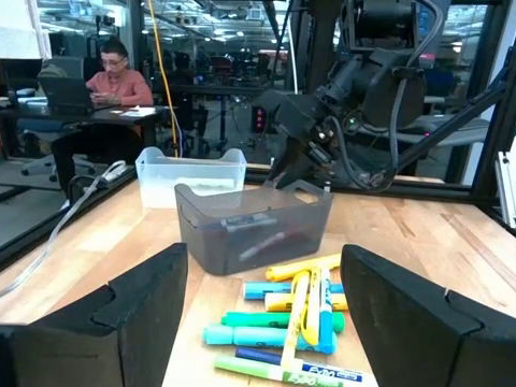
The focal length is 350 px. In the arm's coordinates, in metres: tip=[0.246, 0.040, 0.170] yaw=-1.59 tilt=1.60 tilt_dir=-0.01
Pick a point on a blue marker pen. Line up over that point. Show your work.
Blue marker pen: pixel (249, 337)
Where the gripper would land: below the image
Error right in the image ≈ 0.012 m
Error up in the image ≈ 0.160 m
Image right, in the arm's axes = (cos(yaw), sin(yaw)) = (cos(-1.59), sin(-1.59)) = (-0.019, -1.000)
Image up, in the arm's axes = (-sin(yaw), cos(yaw)) = (1.000, -0.019)
Move = error right × image right + error up × image up = 0.012 × (-0.019, -1.000) + 0.160 × (1.000, -0.019) = (0.160, -0.015) m
Target = tip + move = (0.246, 0.040) + (0.160, -0.015) = (0.406, 0.025) m
Length of the move = √(0.160² + (-0.015)²) = 0.161 m
Lined up before the move (within 0.02 m)? 0.161 ≥ 0.02, so no
